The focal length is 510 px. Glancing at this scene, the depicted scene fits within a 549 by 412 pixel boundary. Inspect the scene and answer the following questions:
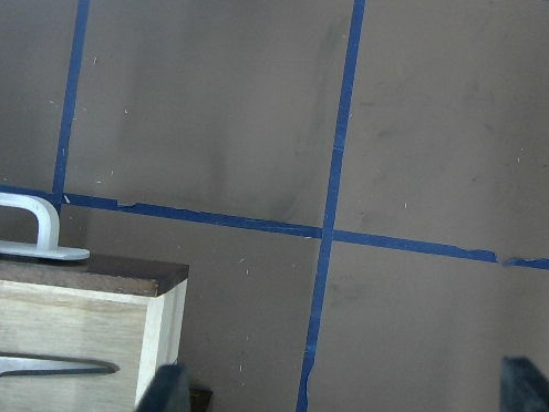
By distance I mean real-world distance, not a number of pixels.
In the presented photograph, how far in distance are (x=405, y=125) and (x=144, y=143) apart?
0.227m

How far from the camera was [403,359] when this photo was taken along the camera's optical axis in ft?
1.493

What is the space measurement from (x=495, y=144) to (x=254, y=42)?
0.227 m

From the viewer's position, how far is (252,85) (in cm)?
44.2

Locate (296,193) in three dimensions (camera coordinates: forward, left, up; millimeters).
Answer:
(448, -19, 11)

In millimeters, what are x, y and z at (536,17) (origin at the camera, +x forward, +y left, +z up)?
(426, -226, 163)

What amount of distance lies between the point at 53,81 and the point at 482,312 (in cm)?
42.5

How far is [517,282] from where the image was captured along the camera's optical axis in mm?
445

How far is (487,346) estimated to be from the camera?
1.479ft

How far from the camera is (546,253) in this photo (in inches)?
17.41

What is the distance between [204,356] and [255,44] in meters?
0.276

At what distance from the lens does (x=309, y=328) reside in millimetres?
457

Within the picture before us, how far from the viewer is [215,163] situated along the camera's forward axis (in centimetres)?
44.9

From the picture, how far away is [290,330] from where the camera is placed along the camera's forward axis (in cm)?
45.8

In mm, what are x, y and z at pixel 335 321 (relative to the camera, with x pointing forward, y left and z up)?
(455, -54, -102)

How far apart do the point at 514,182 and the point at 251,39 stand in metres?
0.260

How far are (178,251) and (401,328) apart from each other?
20.7cm

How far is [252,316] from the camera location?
1.503ft
